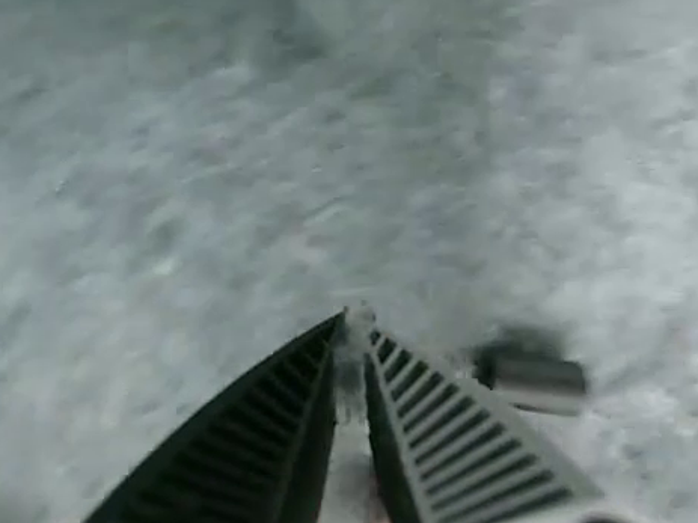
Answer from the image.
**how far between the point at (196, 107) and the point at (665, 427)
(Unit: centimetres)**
18.7

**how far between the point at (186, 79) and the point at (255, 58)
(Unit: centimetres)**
2.0

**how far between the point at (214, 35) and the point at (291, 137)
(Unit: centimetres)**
3.5

